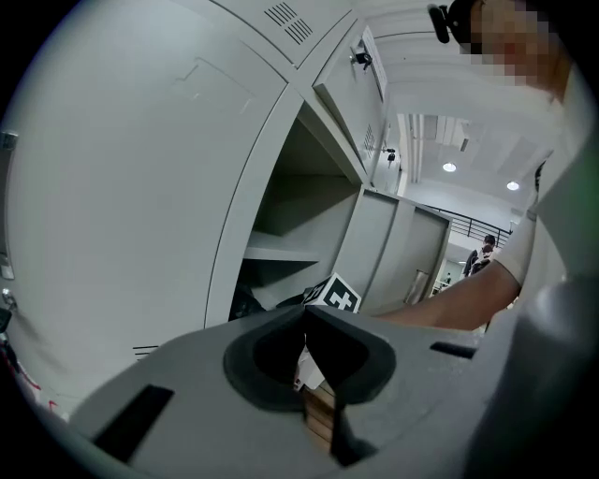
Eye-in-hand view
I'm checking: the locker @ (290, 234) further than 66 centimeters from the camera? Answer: no
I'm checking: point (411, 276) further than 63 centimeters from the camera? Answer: no
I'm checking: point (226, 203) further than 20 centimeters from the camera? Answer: no
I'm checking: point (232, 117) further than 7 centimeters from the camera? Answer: yes
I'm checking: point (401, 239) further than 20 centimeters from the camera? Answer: yes
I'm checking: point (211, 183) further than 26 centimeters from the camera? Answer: no
